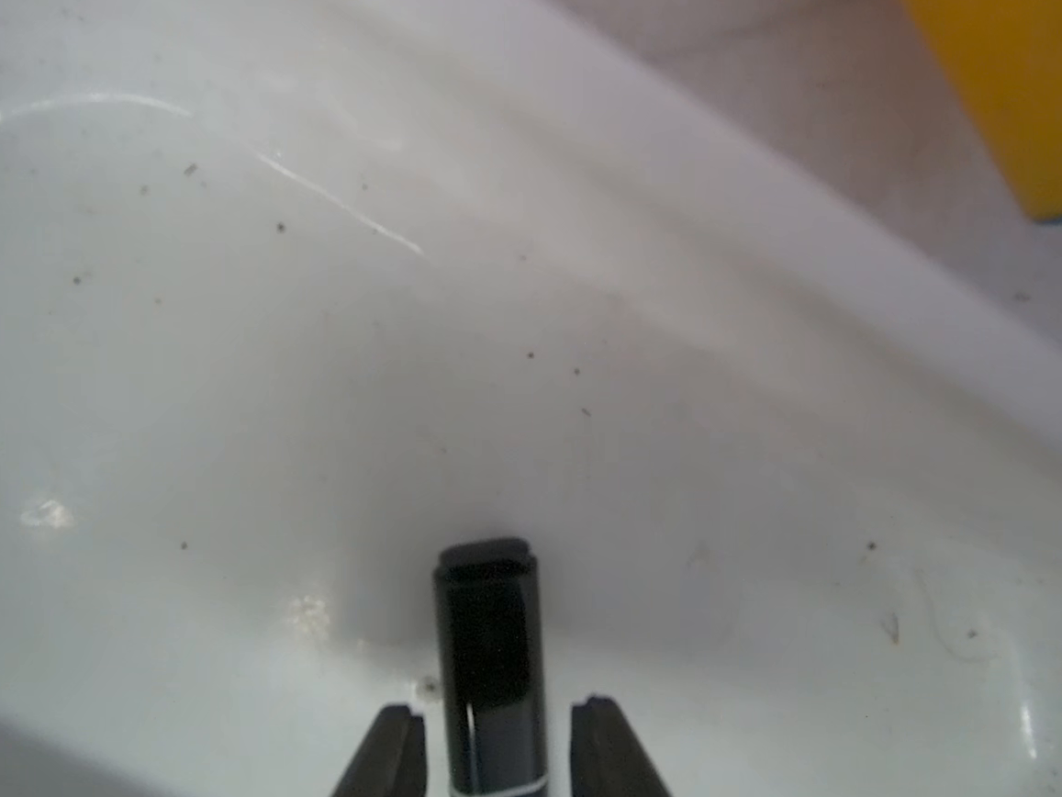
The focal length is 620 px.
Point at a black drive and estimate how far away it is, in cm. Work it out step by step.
Position in the image: (486, 637)
Opposite edges: (444, 713), (545, 706)
Span in the image = √((545 − 444)² + (713 − 706)²) = 101 px
True span ≈ 1.7 cm
Depth = focal length × true span / span in the image = 620 × 1.7 / 101 = 10.4 cm
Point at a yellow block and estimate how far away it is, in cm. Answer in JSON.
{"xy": [1043, 18], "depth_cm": 7.4}
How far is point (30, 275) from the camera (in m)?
0.096
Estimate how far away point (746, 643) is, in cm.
11.4
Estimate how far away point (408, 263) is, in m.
0.098
